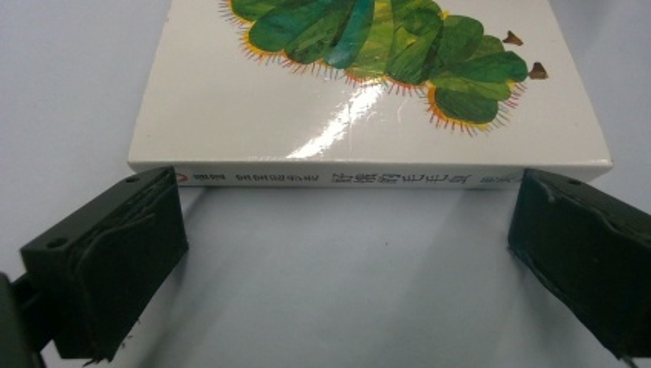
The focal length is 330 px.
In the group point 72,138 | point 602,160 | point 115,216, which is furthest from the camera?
point 72,138

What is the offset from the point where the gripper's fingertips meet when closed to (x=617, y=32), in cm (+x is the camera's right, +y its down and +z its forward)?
(10.2, -6.5, 1.3)

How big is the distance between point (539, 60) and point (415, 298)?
75mm

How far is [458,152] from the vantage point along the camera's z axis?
8.2 cm

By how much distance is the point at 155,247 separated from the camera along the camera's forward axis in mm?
71

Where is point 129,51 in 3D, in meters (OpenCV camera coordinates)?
(-0.071, -0.048, 0.120)

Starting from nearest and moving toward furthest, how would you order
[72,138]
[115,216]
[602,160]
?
1. [115,216]
2. [602,160]
3. [72,138]

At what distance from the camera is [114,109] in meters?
0.110

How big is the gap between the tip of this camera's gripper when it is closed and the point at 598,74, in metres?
0.100

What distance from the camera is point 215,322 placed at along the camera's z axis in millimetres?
88

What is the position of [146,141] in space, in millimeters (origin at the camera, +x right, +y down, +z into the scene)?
(-45, -11, 83)

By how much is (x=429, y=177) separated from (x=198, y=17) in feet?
0.263

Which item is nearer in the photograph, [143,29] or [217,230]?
[217,230]

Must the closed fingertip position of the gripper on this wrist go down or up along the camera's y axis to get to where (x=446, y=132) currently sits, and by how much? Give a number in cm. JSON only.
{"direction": "up", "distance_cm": 2.0}

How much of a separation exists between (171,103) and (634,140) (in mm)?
143

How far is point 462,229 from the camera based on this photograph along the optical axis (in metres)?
0.097

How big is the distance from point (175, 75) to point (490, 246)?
0.329ft

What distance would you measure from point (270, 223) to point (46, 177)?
7.0 centimetres

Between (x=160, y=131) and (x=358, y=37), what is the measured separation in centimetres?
5.9

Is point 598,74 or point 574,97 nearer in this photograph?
point 574,97

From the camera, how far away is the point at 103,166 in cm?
10.2

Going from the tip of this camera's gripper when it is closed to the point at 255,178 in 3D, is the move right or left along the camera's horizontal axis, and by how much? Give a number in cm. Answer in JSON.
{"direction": "left", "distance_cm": 2.8}

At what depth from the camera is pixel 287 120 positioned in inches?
3.29

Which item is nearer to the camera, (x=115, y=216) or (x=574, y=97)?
(x=115, y=216)

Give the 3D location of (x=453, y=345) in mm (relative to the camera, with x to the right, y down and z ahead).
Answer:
(34, 42, 87)

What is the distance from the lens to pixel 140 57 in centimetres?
12.0

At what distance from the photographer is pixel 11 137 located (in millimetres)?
105
